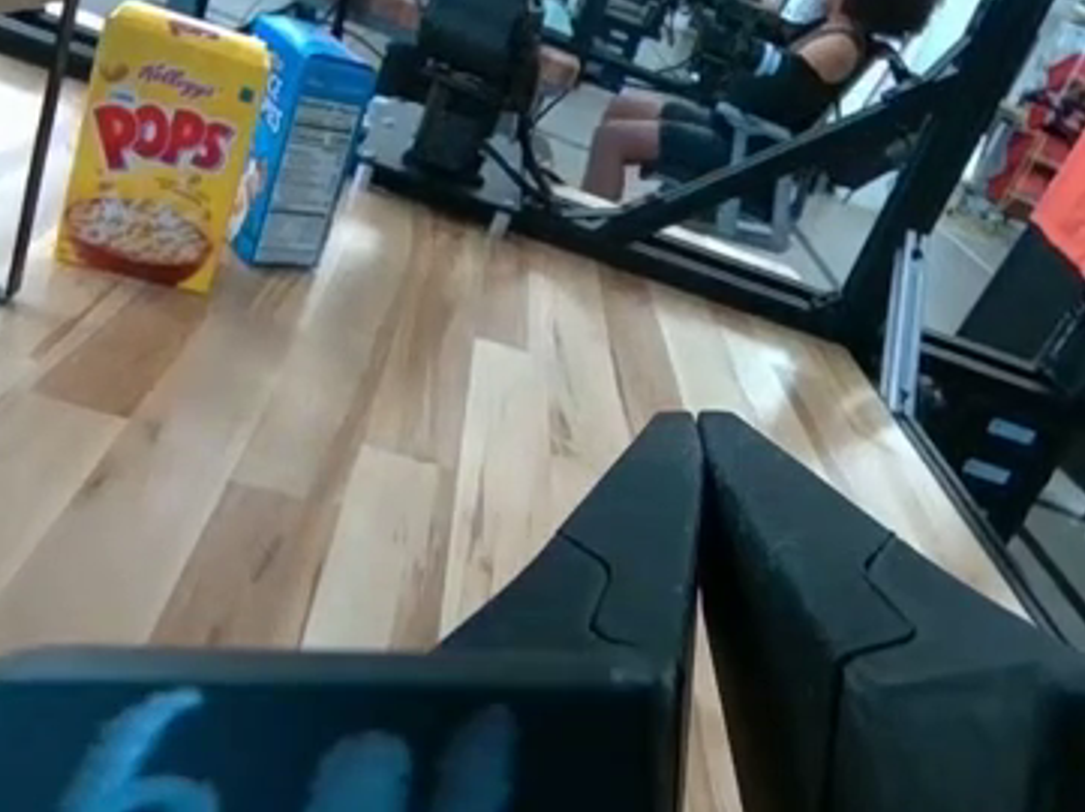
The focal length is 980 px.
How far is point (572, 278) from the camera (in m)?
0.718
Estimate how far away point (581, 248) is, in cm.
77.2
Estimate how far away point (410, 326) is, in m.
0.548
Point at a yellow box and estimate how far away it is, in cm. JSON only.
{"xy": [178, 73], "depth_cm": 44.2}
